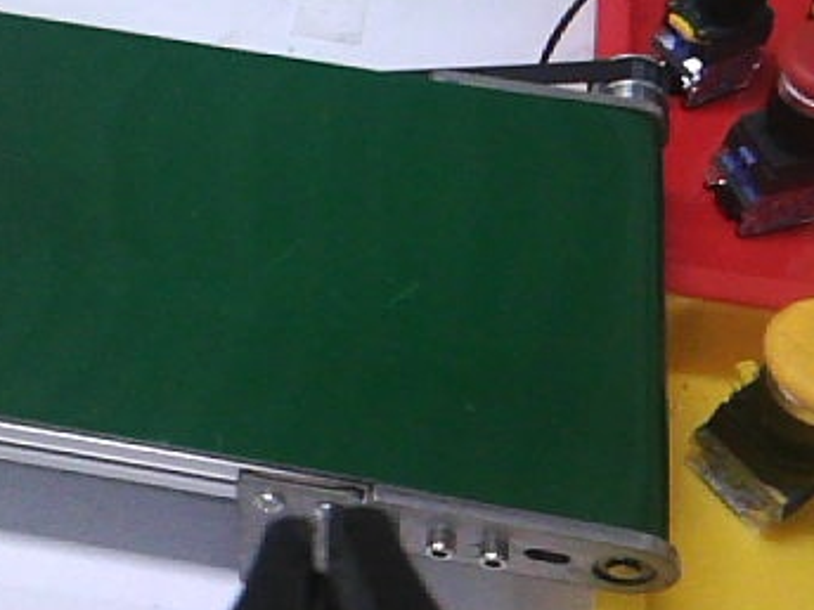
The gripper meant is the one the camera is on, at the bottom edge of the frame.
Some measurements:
Would the gripper still be short of the green conveyor belt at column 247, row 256 after advancing 0.09 metres in the direction it points? yes
gripper has to go right for the green conveyor belt? no
